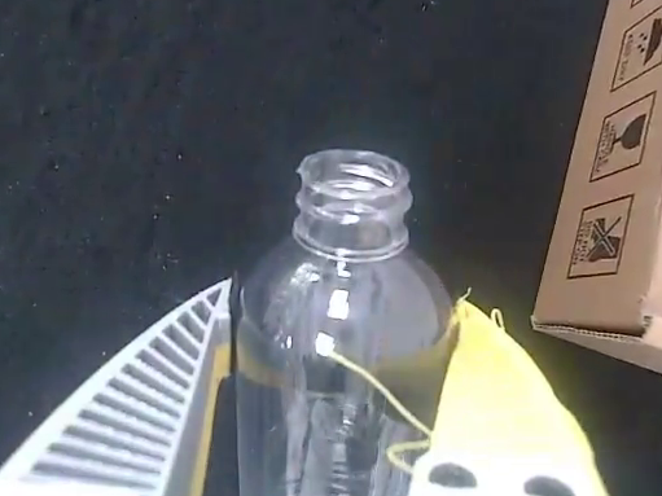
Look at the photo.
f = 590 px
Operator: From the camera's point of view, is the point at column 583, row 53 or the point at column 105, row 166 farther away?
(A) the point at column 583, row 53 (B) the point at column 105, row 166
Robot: (A) the point at column 583, row 53
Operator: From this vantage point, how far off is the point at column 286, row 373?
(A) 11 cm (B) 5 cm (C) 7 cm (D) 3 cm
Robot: (A) 11 cm
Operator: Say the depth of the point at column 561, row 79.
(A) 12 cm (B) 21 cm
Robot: (B) 21 cm
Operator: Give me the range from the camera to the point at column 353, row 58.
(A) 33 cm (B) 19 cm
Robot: (B) 19 cm
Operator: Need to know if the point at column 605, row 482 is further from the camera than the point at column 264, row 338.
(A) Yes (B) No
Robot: (A) Yes
